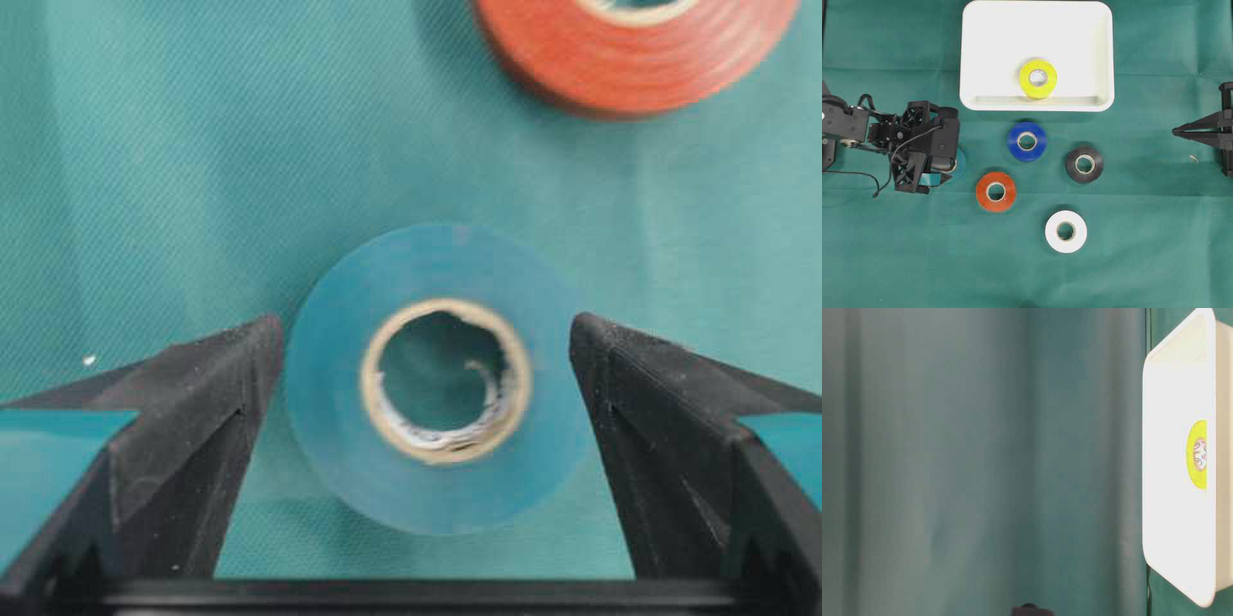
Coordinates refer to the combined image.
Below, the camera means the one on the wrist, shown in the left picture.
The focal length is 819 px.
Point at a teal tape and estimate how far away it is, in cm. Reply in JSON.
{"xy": [438, 378], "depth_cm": 20.0}
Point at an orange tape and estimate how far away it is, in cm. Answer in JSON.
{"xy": [636, 57], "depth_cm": 18.0}
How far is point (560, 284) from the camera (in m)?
0.18
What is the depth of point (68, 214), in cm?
19.8
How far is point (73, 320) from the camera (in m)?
0.20
